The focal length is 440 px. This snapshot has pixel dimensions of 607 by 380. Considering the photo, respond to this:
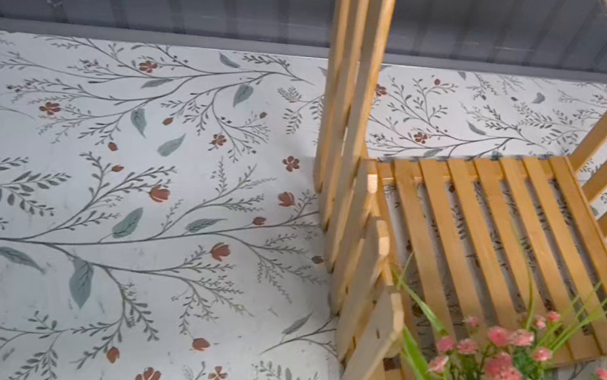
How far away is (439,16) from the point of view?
21.35 inches

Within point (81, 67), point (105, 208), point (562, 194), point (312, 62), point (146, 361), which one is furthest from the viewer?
point (312, 62)

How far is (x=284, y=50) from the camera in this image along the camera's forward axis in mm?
538

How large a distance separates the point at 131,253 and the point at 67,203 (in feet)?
0.221

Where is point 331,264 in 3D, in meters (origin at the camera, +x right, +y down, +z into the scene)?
(0.025, 0.059, 0.371)

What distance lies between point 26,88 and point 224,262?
0.785 ft

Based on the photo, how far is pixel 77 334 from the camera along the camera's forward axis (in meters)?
0.348

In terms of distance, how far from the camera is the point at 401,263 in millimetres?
382

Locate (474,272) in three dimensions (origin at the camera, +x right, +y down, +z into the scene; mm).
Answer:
(159, 72, 382)

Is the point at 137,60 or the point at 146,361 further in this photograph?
the point at 137,60

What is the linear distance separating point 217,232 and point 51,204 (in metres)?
0.126

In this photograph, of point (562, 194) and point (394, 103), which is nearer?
point (562, 194)

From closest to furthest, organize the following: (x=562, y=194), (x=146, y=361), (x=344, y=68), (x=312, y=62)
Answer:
(x=344, y=68) < (x=146, y=361) < (x=562, y=194) < (x=312, y=62)

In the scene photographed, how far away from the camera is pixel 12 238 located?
1.268ft

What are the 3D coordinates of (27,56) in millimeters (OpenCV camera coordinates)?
(-246, -112, 490)

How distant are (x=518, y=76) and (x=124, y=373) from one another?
538 millimetres

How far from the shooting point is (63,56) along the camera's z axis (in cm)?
49.5

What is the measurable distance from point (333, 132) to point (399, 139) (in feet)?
0.589

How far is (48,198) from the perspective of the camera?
0.408 m

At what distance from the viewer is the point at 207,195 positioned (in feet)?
1.375

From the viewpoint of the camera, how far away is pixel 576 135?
20.01 inches

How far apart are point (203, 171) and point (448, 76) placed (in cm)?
31.3

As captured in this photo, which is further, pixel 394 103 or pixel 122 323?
pixel 394 103
